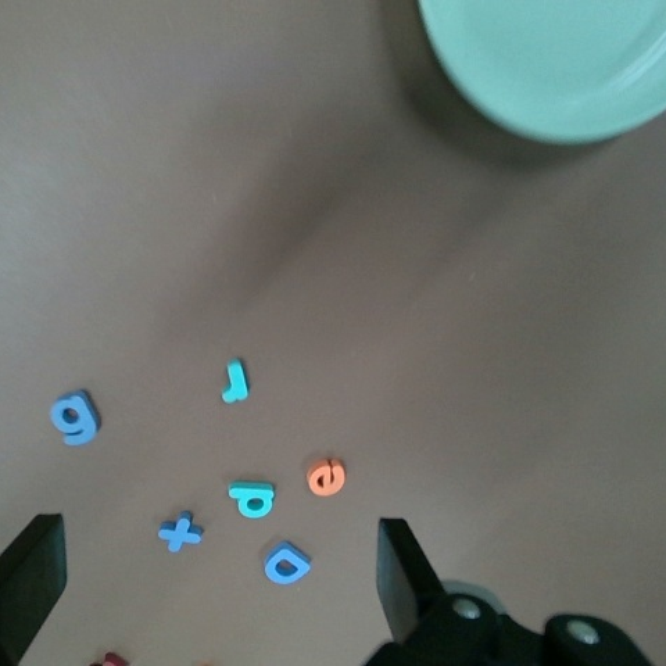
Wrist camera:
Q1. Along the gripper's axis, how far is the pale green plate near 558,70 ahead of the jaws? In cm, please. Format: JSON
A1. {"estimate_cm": 15.4}

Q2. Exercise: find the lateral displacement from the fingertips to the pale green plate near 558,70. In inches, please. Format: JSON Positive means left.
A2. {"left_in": -7.0}

